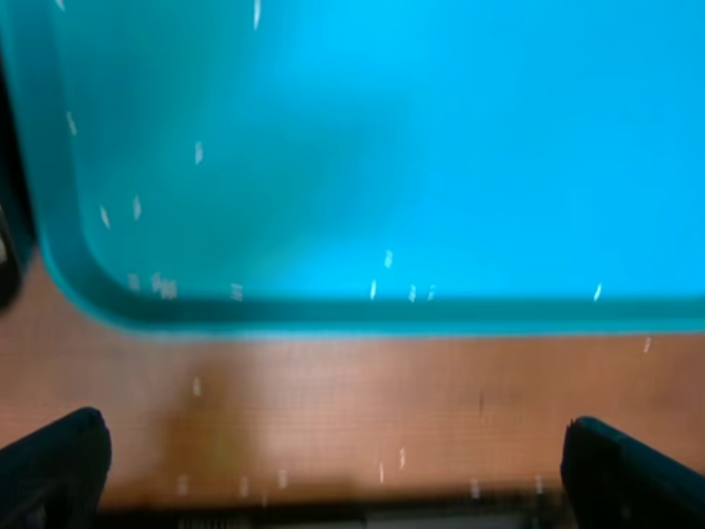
- Depth to the spot at pixel column 432, row 134, please.
- Roughly 22.3 cm.
- What distance is the spot at pixel column 552, row 134 from the camera at?
- Roughly 23.6 cm.
- Distance of the spot at pixel column 96, row 390 from the lens?
- Roughly 25.4 cm.
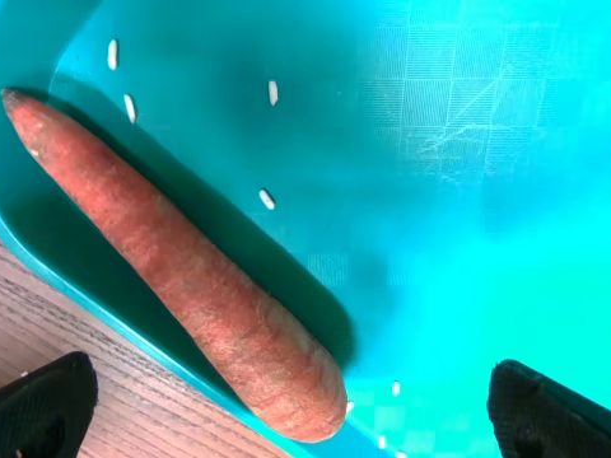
- Depth to the spot at pixel column 246, row 32, please.
- Roughly 10.3 cm.
- What distance is the spot at pixel column 374, row 98 from the camera at?
- Roughly 11.1 cm.
- Distance of the spot at pixel column 560, row 84 from the lens?
- Roughly 11.1 cm.
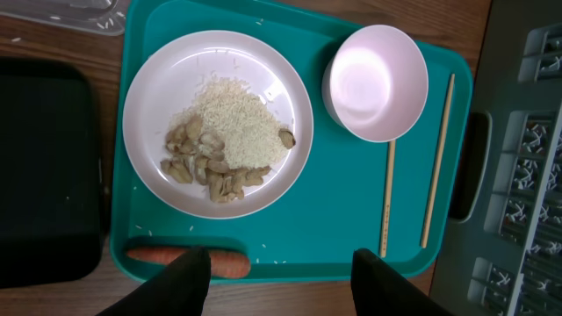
- Depth to the spot at pixel column 180, row 69, please.
- Roughly 27.5 cm.
- What distance is the spot at pixel column 507, row 137 from the camera at?
- Roughly 34.9 cm.
- Distance of the spot at pixel column 214, row 246 from the lens?
- Roughly 31.8 cm.
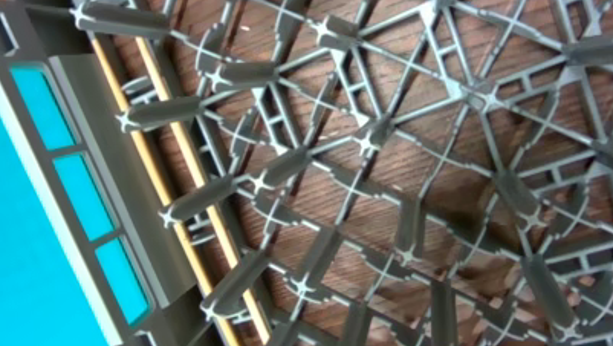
- Depth to the spot at pixel column 309, row 135, please.
- Roughly 30.1 cm.
- What distance is the spot at pixel column 580, row 282 from the camera at?
- Roughly 28.1 cm.
- Distance of the spot at pixel column 324, row 262 from the lens?
- Roughly 26.0 cm.
